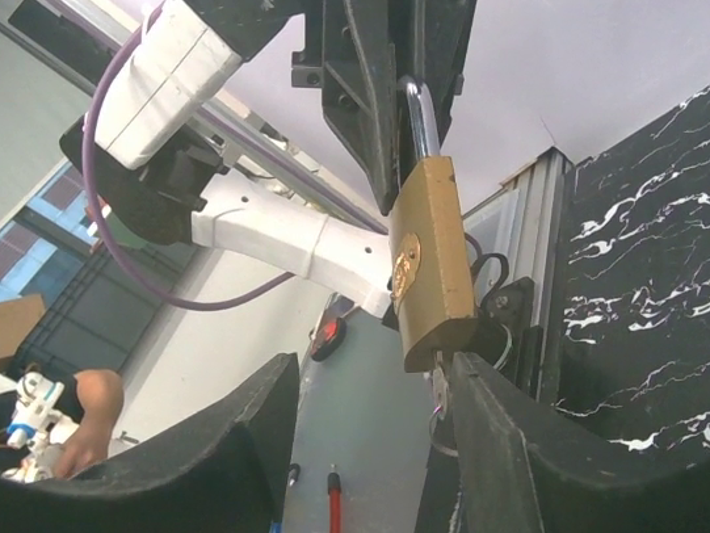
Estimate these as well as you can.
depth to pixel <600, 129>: 707 mm.
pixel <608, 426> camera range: 415 mm.
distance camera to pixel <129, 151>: 464 mm.
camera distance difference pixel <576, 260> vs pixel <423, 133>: 373 mm.
